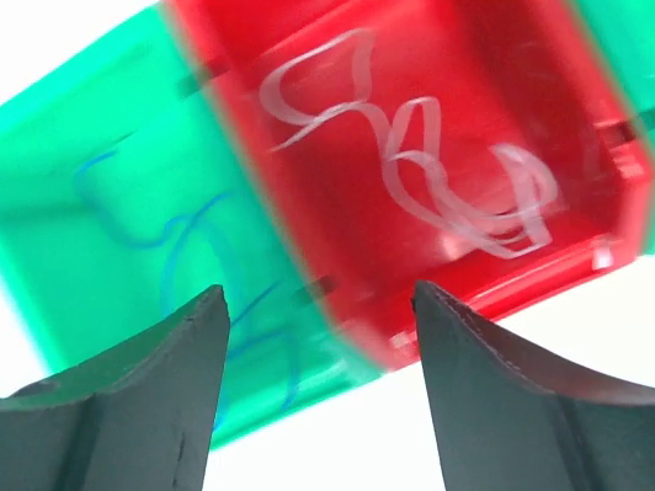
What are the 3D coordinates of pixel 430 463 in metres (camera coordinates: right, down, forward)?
(0.056, 0.118, 0.261)

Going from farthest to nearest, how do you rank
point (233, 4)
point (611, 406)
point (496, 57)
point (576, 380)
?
point (496, 57) > point (233, 4) > point (576, 380) > point (611, 406)

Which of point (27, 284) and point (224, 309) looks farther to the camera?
point (27, 284)

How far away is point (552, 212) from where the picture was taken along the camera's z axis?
0.736 feet

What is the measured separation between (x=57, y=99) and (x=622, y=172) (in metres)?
0.217

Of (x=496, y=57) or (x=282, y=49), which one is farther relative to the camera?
(x=282, y=49)

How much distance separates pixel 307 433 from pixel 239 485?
5.4cm

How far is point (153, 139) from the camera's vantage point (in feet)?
0.845

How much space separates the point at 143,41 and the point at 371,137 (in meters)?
0.111

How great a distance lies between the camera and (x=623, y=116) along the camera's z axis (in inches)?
6.13

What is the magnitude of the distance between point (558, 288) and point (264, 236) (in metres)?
0.144

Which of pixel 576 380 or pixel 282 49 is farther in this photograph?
pixel 282 49

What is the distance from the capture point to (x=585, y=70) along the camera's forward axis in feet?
0.516

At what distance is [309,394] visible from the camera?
0.229 meters

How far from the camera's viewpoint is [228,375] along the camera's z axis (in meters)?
0.250

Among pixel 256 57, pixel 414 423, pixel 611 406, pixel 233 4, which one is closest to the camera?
pixel 611 406

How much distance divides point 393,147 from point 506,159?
0.177 ft

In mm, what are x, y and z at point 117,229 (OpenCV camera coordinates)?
(-116, -9, 264)

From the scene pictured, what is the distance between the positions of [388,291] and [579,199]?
0.096m

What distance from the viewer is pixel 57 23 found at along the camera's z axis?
265mm

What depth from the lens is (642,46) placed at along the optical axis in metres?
0.214

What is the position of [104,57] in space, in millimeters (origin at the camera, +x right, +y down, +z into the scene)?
(-90, -76, 191)

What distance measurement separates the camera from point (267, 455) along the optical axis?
10.86 inches
